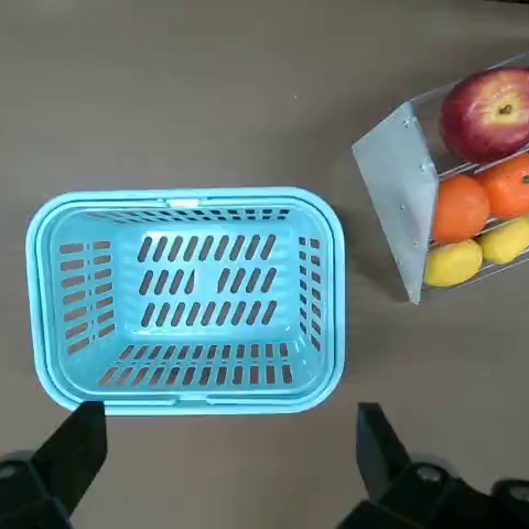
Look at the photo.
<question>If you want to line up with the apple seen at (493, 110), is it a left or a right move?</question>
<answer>Right.</answer>
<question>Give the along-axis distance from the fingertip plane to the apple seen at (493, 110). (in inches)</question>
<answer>8.2 inches.</answer>
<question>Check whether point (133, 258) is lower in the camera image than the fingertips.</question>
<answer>No.</answer>
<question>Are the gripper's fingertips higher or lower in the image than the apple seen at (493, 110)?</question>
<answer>Lower.</answer>
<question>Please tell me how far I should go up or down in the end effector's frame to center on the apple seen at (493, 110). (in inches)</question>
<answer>6.1 inches up.</answer>
